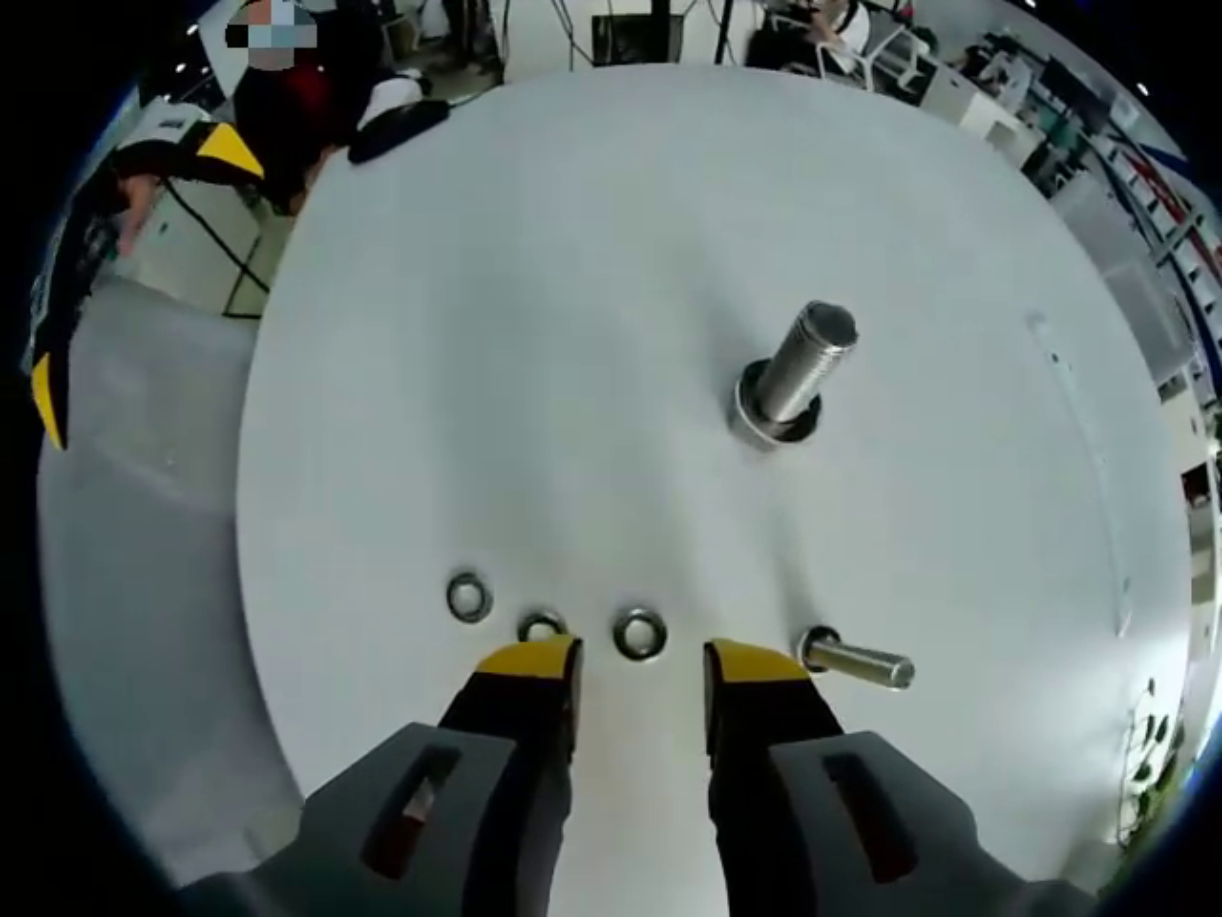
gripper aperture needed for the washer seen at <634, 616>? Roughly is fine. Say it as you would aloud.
Nineteen millimetres.
